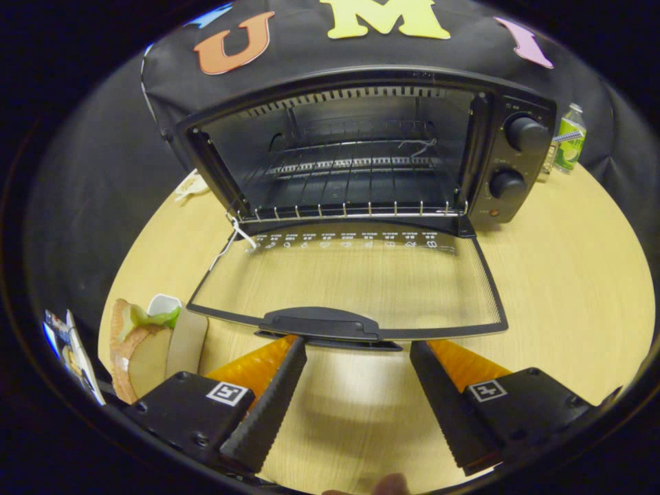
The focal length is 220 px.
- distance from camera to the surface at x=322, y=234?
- 10.8 inches
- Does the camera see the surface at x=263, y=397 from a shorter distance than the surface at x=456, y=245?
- yes
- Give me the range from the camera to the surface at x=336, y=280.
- 9.0 inches
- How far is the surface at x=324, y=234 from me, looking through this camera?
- 10.7 inches
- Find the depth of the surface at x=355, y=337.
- 5.4 inches
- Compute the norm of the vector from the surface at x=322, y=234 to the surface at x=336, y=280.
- 2.9 inches
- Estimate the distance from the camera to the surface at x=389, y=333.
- 5.3 inches
